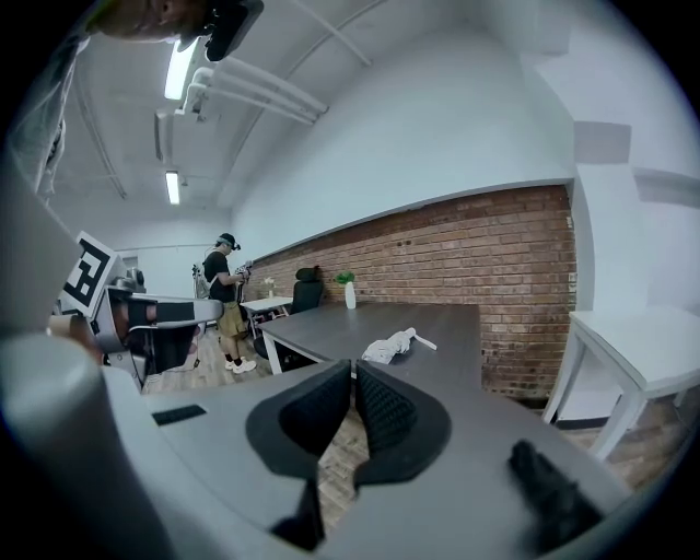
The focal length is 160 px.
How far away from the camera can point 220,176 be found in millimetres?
2567

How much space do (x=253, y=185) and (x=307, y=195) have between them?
1966mm

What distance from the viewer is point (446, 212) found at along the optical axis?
3.086 feet

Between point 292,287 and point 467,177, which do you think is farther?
point 292,287

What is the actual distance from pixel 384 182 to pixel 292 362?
186.2 cm

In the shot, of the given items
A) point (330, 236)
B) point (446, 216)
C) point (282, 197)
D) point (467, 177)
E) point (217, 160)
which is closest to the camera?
point (467, 177)

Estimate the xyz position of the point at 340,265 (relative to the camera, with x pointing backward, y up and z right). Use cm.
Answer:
(-157.6, 14.1, -11.7)

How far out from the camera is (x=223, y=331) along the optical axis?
153.4 cm

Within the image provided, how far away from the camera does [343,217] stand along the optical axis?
1.318 m

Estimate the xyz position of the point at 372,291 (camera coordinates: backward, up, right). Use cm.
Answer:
(-137.4, -9.8, 16.4)

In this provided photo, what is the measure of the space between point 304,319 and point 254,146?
2.800 meters

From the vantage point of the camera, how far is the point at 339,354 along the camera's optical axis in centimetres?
56.9

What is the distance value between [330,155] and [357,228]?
0.761m

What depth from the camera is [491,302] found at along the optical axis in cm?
82.6

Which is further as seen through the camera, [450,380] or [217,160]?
[217,160]

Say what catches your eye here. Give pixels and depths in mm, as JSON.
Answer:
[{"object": "person", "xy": [228, 301], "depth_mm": 1530}, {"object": "plant", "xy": [348, 290], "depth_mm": 1238}, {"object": "umbrella", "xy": [391, 347], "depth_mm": 476}]

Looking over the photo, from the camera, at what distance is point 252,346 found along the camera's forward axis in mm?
2327

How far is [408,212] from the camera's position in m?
1.104
